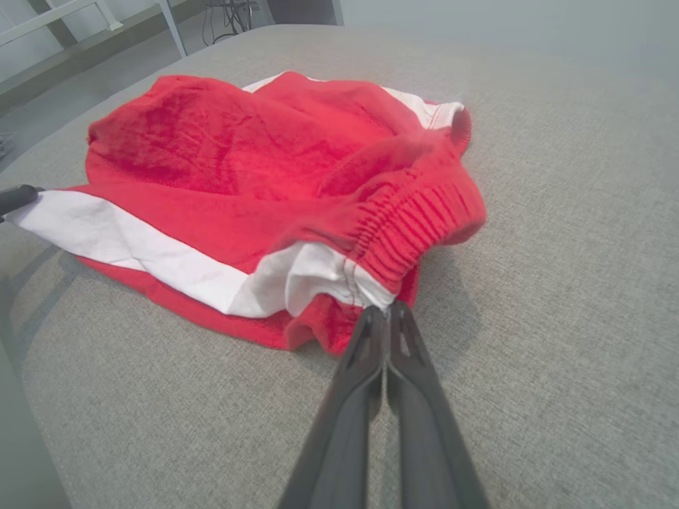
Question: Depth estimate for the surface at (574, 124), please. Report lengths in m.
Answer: About 0.214m from the camera.

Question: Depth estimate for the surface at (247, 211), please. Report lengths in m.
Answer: About 0.197m from the camera.

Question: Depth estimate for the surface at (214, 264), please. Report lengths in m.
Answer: About 0.186m from the camera.

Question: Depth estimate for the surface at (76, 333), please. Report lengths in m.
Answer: About 0.220m from the camera.

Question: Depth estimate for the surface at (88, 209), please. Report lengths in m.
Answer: About 0.227m from the camera.

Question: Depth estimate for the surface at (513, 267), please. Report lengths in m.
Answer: About 0.155m from the camera.

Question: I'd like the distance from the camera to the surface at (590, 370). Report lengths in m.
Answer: It's 0.122m away.

